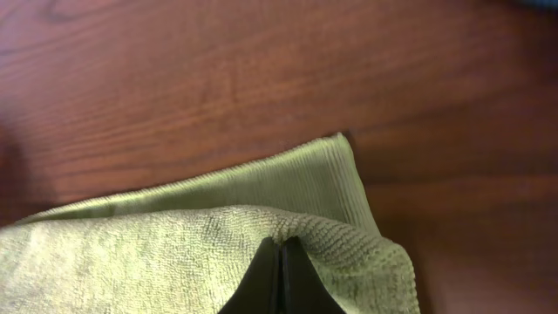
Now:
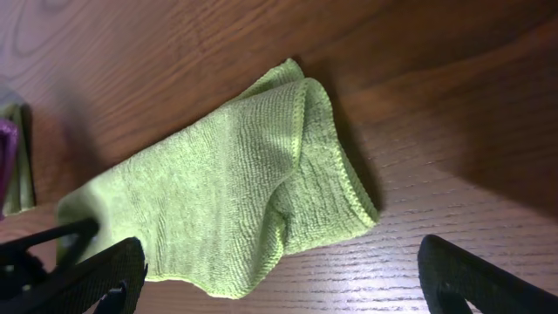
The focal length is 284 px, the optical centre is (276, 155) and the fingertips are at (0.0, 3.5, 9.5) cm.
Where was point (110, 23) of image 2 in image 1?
[125, 48]
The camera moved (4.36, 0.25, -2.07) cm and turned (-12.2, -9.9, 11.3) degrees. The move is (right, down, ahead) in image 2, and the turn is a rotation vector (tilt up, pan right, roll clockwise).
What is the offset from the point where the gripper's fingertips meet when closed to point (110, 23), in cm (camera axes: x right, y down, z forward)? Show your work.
Same point in image 1: (125, 48)
Lens distortion: small
Corrected for the turn = (125, 48) rotated by (12.2, 9.9, -11.3) degrees = (149, 14)
Shift in x = 149 - 110 = 39 px
Pixels from centre = 149 - 276 = -127 px
Depth = (focal length * move right - pixels from centre * move ahead) / shift = (284 * 4.36 - (-127) * (-2.07)) / 39 = (1238.24 - 262.89) / 39 = 975.35 / 39 = 25.0 cm
Right of the camera ~ -14.8 cm
Down from the camera ~ -11.9 cm
Offset = (right, down, depth) - fingertips = (-14.8, -11.9, 25.0) - (0.0, 3.5, 9.5) = (-14.8, -15.4, 15.5) cm
Between the fingers? no
